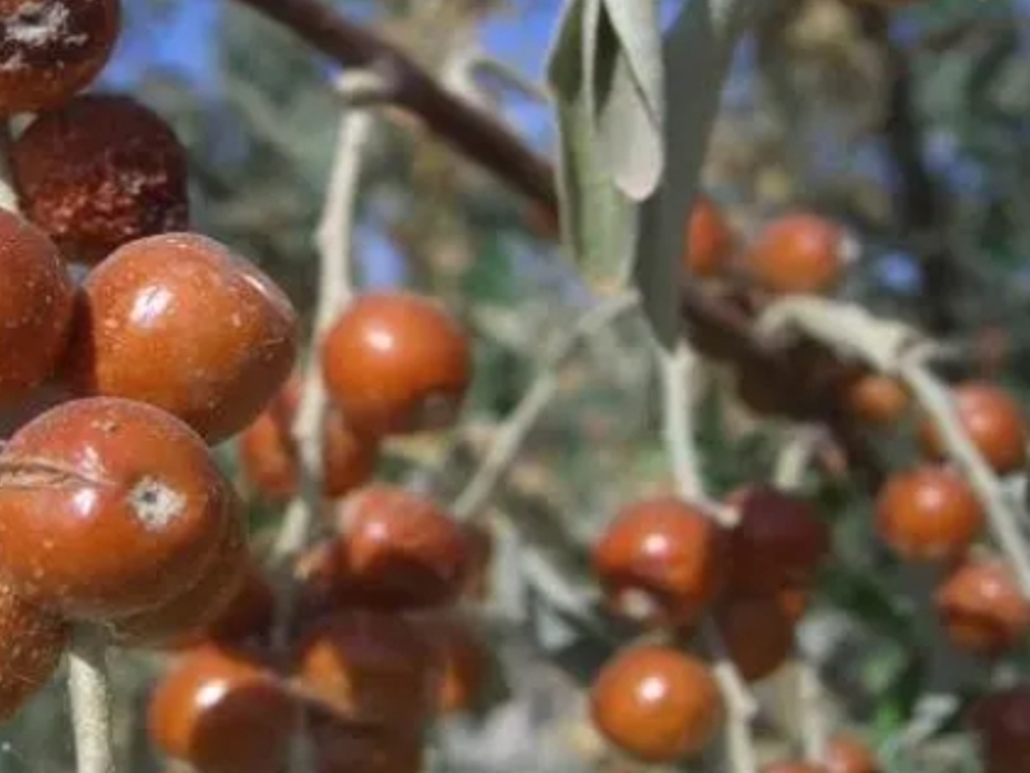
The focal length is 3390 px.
Calculate the distance from the thin twig at (532, 407) to the narrow elongated leaf at (703, 103). Give it in centimeters.
approx 5.7 cm

How big is the thin twig at (532, 407) along its longest side, in centimeters?
It comes to about 2.4 cm.

Width across the thin twig at (532, 407), please. Give it in centimeters.
0.2 cm wide.

